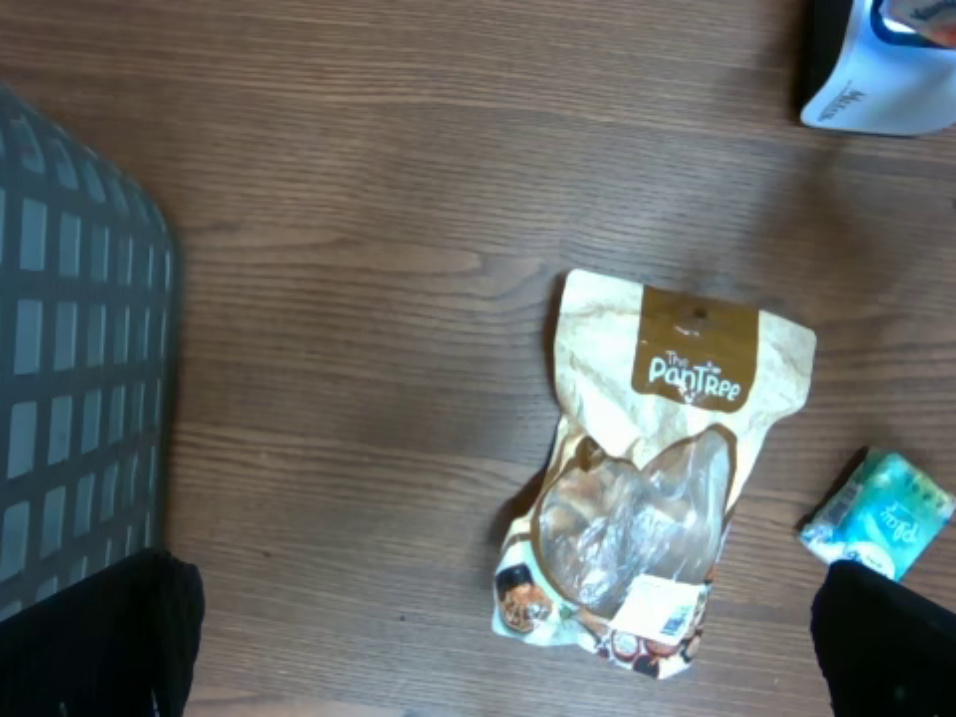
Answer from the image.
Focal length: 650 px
**Question:** What's the forward offset of the barcode seen at (x=676, y=624) from the fingertips along the tool axis?
**Answer:** ~19.7 centimeters

**Question:** What's the forward offset of the grey basket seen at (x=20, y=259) from the fingertips along the tool axis?
**Answer:** ~14.5 centimeters

**Question:** What's the forward offset of the packet seen at (x=680, y=367) from the fingertips along the tool axis?
**Answer:** ~24.5 centimeters

**Question:** How far does the grey basket sit to either side of the jaws?
**Answer:** 16.7 centimeters left

**Question:** In this picture, the barcode seen at (x=676, y=624) is left of the gripper or right?
**Answer:** right

